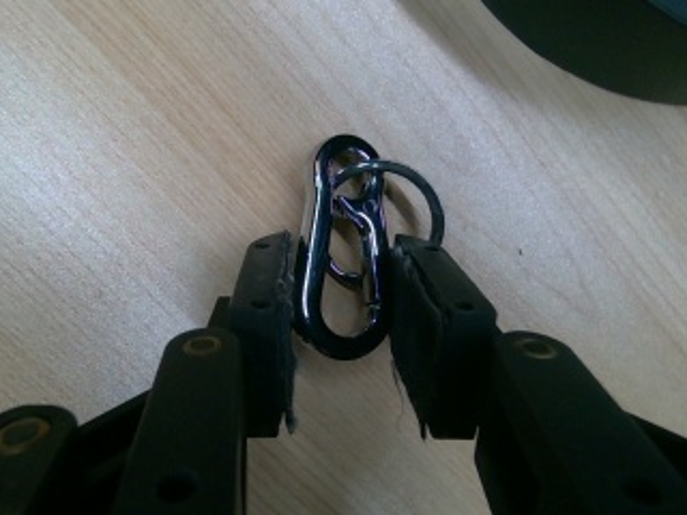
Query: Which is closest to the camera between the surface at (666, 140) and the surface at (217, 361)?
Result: the surface at (217, 361)
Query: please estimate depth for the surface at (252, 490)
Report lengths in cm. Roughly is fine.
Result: around 11 centimetres
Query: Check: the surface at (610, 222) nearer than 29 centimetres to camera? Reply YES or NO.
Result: YES
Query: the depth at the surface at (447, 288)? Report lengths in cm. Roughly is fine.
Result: around 8 centimetres
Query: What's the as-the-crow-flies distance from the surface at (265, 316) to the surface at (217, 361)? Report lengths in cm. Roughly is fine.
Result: around 1 centimetre
